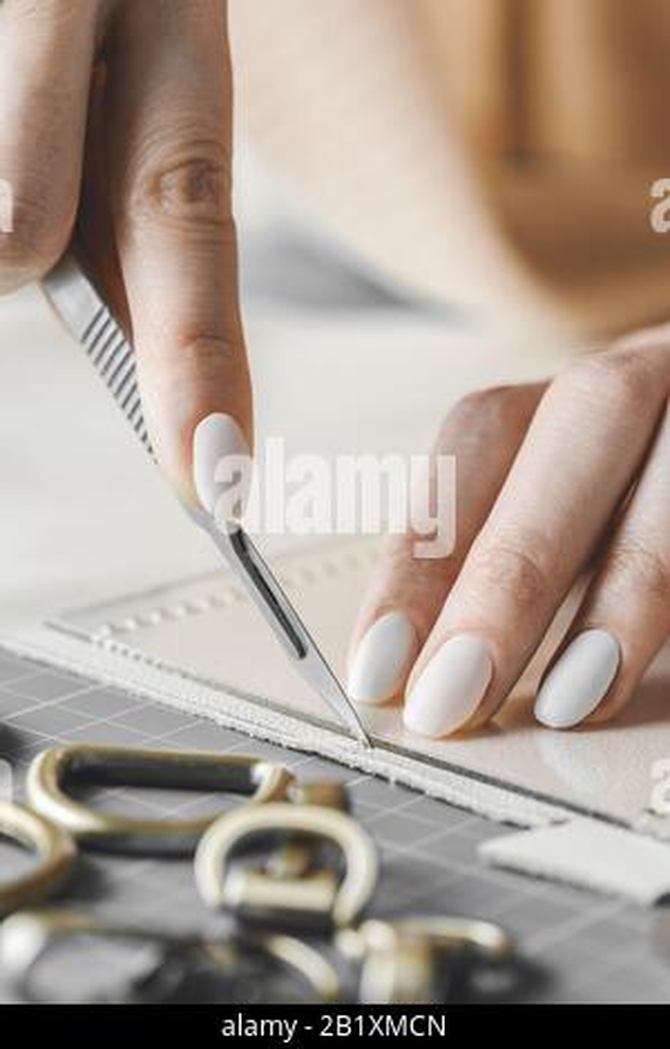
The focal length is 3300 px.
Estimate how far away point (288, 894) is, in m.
0.48
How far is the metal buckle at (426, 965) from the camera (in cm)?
46.7
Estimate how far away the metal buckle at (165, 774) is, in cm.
52.2
